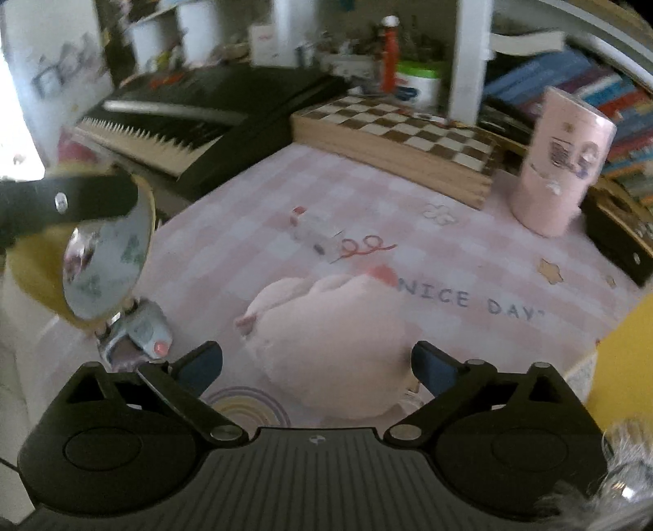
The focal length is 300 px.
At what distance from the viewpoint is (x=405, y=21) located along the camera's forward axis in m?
0.483

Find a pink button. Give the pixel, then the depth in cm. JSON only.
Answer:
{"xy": [161, 349], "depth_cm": 19.6}

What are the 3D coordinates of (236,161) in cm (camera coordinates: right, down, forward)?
(-10.5, -14.7, 38.1)

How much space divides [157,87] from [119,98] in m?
0.205

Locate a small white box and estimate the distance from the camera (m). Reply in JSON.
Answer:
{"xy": [316, 235], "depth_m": 0.259}

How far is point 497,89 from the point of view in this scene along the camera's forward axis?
0.369 m

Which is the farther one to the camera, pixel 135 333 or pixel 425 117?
pixel 425 117

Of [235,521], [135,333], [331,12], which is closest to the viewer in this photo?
[235,521]

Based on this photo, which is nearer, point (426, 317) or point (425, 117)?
point (426, 317)

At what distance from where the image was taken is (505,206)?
1.043 feet

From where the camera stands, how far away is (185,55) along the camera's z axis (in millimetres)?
697

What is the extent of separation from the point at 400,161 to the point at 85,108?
2.378m

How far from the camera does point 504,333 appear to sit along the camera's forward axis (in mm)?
211

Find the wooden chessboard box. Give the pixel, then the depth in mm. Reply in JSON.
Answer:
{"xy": [400, 139], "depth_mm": 333}

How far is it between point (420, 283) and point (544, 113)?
0.232 metres

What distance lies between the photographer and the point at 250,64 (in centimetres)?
66.9

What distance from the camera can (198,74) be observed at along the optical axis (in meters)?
0.630

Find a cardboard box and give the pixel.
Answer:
(629, 351)

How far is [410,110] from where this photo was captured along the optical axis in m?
0.403

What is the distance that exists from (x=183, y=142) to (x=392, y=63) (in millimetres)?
363

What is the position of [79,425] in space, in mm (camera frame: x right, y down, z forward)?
(-53, 34, 46)

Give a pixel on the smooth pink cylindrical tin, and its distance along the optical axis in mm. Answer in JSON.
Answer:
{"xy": [563, 163], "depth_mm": 218}
